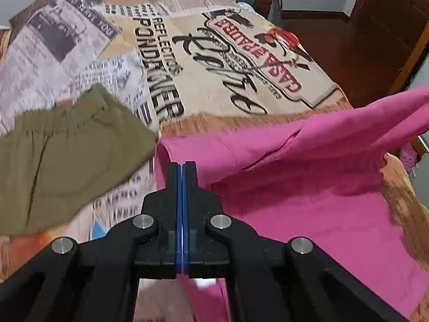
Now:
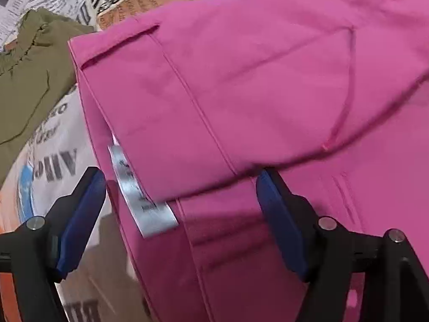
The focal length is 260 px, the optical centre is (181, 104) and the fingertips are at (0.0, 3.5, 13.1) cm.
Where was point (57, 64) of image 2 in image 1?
[117, 148]
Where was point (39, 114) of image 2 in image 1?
[99, 186]
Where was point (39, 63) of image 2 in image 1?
[98, 139]
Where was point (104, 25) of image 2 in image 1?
[167, 136]
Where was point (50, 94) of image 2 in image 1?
[112, 174]
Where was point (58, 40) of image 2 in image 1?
[120, 128]
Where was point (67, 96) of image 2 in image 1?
[132, 183]
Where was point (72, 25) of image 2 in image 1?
[134, 120]
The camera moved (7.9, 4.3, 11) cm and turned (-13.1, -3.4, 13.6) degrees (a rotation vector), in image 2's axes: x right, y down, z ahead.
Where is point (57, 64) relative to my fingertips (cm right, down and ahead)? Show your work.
Match in image 1: (117, 148)
Lens distortion: too large to triangulate
Depth by eye ≈ 27.5 cm
Right of the camera ≈ -14.5 cm
Down from the camera ≈ -4.7 cm
Offset = (right, down, depth) - fingertips = (-14.5, -4.7, 27.5) - (0.0, 3.5, 13.1) = (-14.5, -8.2, 14.4) cm
Between the fingers? no
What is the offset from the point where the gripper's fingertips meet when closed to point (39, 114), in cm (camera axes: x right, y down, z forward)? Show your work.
Match in image 1: (99, 186)
Lens distortion: too large to triangulate
Depth by eye ≈ 25.0 cm
Right of the camera ≈ -15.4 cm
Down from the camera ≈ 1.1 cm
Offset = (right, down, depth) - fingertips = (-15.4, 1.1, 25.0) - (0.0, 3.5, 13.1) = (-15.4, -2.4, 11.9) cm
Between the fingers? no
